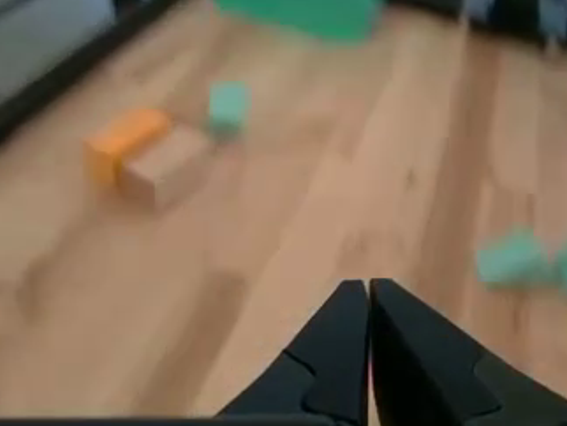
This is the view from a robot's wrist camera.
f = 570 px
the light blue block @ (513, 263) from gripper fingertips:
30.3 cm.
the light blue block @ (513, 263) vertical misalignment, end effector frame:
Down 11.2 cm.
